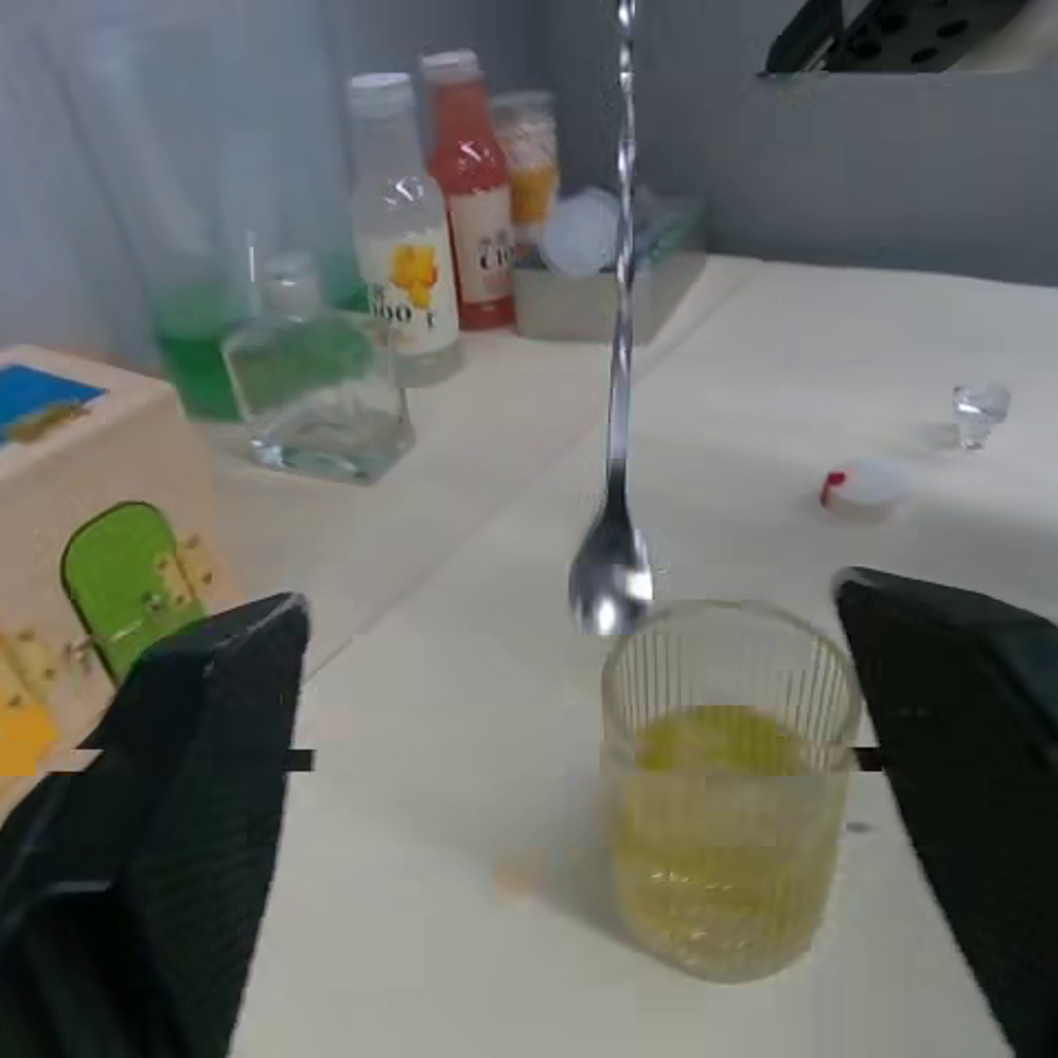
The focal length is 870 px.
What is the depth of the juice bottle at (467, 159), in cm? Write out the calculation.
Physical size ≈ 18.6 cm
Opposite edges: (446, 54), (500, 324)
Size in the image = √((500 - 446)² + (324 - 54)²) = 275 px
Depth = focal length × physical size / size in the image = 870 × 18.6 / 275 = 58.8 cm
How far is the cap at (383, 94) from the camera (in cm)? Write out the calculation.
Physical size ≈ 3.9 cm
Opposite edges: (349, 94), (413, 94)
Size in the image = 413 - 349 = 64 px
Depth = focal length × physical size / size in the image = 870 × 3.9 / 64 = 53.0 cm
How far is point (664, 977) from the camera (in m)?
0.261
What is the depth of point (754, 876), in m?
0.234
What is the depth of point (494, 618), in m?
0.402
